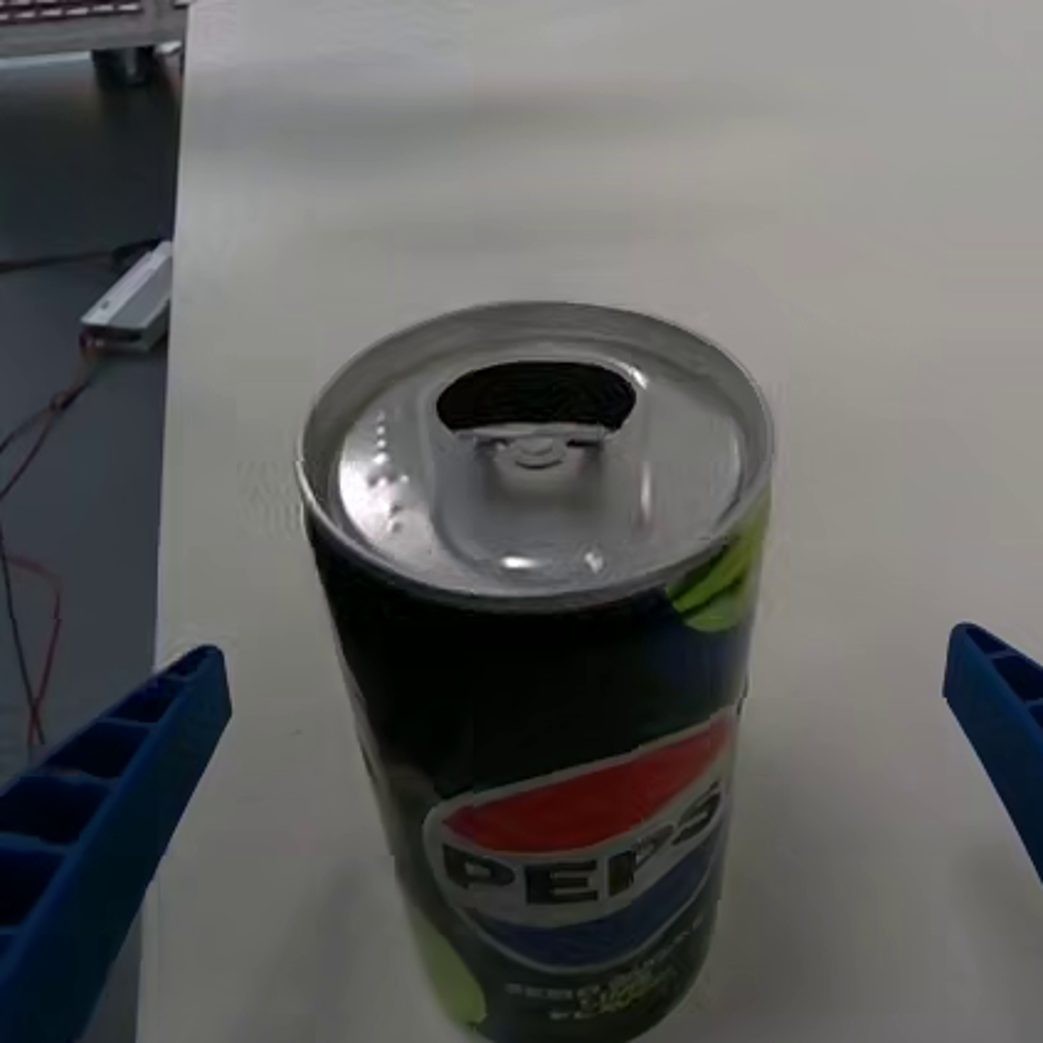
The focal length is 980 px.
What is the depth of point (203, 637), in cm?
21.2
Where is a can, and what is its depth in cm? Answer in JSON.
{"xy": [546, 679], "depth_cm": 9.1}
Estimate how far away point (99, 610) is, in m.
1.289
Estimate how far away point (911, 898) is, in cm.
16.4
